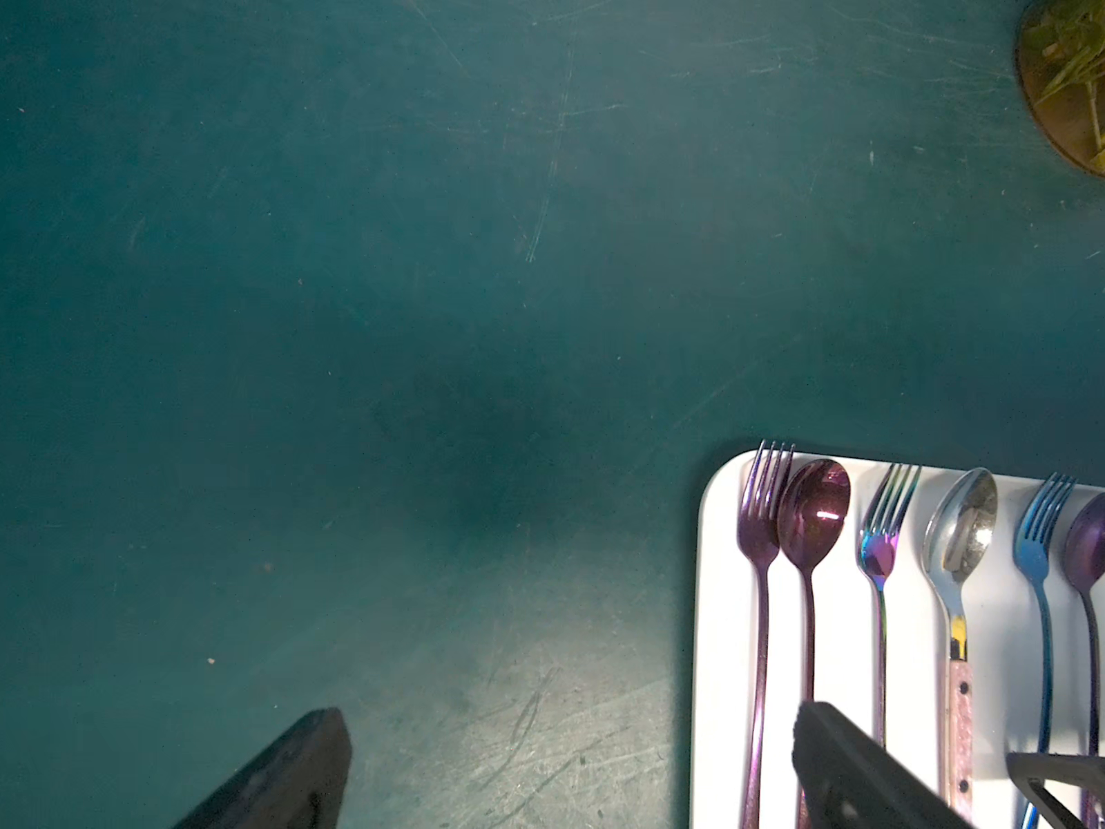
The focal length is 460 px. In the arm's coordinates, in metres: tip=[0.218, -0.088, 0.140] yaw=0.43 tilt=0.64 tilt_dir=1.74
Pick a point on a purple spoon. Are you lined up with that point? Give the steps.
Purple spoon: at (1098, 528)
Spot straight below the gripper: (522, 597)
Error right in the picture ≈ 0.332 m
Error up in the picture ≈ 0.028 m
Picture right, in the arm's axes = (cos(yaw), sin(yaw)) = (cos(0.43), sin(0.43)) = (0.909, 0.417)
Picture up, in the arm's axes = (-sin(yaw), cos(yaw)) = (-0.417, 0.909)
Move = error right × picture right + error up × picture up = 0.332 × (0.909, 0.417) + 0.028 × (-0.417, 0.909) = (0.290, 0.164) m
Goal = tip + move = (0.218, -0.088) + (0.290, 0.164) = (0.508, 0.076) m
Length of the move = √(0.290² + 0.164²) = 0.333 m
Lined up (within 0.02 m)? 0.333 ≥ 0.02, so no
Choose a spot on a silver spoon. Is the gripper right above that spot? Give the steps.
Silver spoon: at (960, 530)
Spot straight below the gripper: (522, 597)
Error right in the picture ≈ 0.236 m
Error up in the picture ≈ 0.027 m
Picture right, in the arm's axes = (cos(yaw), sin(yaw)) = (cos(0.43), sin(0.43)) = (0.909, 0.417)
Picture up, in the arm's axes = (-sin(yaw), cos(yaw)) = (-0.417, 0.909)
Move = error right × picture right + error up × picture up = 0.236 × (0.909, 0.417) + 0.027 × (-0.417, 0.909) = (0.203, 0.123) m
Goal = tip + move = (0.218, -0.088) + (0.203, 0.123) = (0.421, 0.035) m
Length of the move = √(0.203² + 0.123²) = 0.237 m
Lined up (within 0.02 m)? 0.237 ≥ 0.02, so no
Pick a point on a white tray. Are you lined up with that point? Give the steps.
White tray: at (1001, 611)
Spot straight below the gripper: (522, 597)
Error right in the picture ≈ 0.275 m
Error up in the picture ≈ -0.016 m
Picture right, in the arm's axes = (cos(yaw), sin(yaw)) = (cos(0.43), sin(0.43)) = (0.909, 0.417)
Picture up, in the arm's axes = (-sin(yaw), cos(yaw)) = (-0.417, 0.909)
Move = error right × picture right + error up × picture up = 0.275 × (0.909, 0.417) + (-0.016) × (-0.417, 0.909) = (0.257, 0.100) m
Goal = tip + move = (0.218, -0.088) + (0.257, 0.100) = (0.475, 0.012) m
Length of the move = √(0.257² + 0.100²) = 0.276 m
Lined up (within 0.02 m)? 0.276 ≥ 0.02, so no
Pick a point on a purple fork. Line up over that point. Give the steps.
Purple fork: at (757, 516)
Spot straight below the gripper: (522, 597)
Error right in the picture ≈ 0.121 m
Error up in the picture ≈ 0.035 m
Picture right, in the arm's axes = (cos(yaw), sin(yaw)) = (cos(0.43), sin(0.43)) = (0.909, 0.417)
Picture up, in the arm's axes = (-sin(yaw), cos(yaw)) = (-0.417, 0.909)
Move = error right × picture right + error up × picture up = 0.121 × (0.909, 0.417) + 0.035 × (-0.417, 0.909) = (0.095, 0.082) m
Goal = tip + move = (0.218, -0.088) + (0.095, 0.082) = (0.313, -0.006) m
Length of the move = √(0.095² + 0.082²) = 0.125 m
Lined up before moving (within 0.02 m)? 0.125 ≥ 0.02, so no
